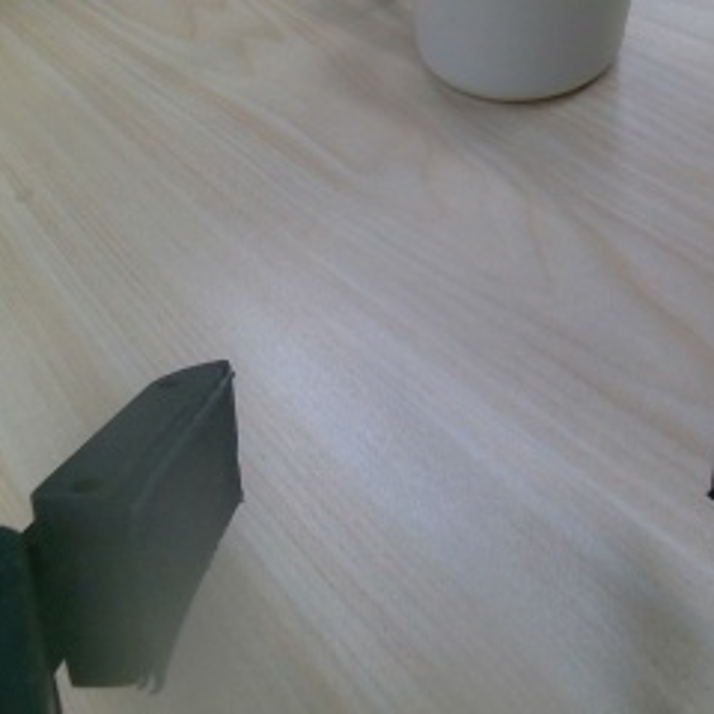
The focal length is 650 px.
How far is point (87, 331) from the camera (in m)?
0.175
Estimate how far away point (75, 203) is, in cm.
20.6
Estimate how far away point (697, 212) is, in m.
0.179
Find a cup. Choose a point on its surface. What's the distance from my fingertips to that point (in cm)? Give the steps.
Where the fingertips would meet: at (469, 394), depth ≈ 11.2 cm
Cup: at (513, 52), depth ≈ 19.3 cm
Forward = object depth − fingertip depth = 19.3 − 11.2 = 8.1 cm
Right of the fingertips ≈ 2.0 cm
Down from the fingertips ≈ -9.8 cm
Distance = √(forward² + right² + down²) = √(8.1² + 2.0² + (-9.8)²) = 12.9 cm
